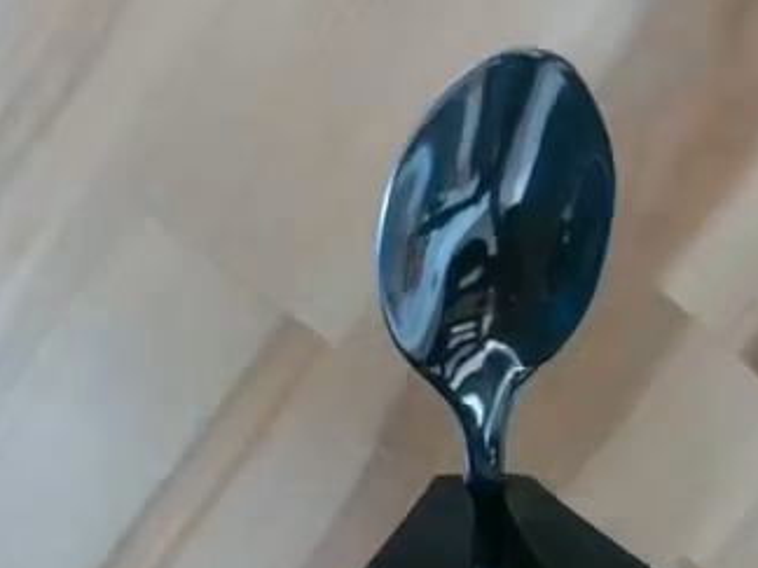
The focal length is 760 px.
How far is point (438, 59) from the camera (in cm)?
13.4
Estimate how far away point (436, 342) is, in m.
0.101
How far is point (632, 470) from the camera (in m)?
0.156
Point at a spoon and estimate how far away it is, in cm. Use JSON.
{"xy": [497, 209], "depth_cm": 9.8}
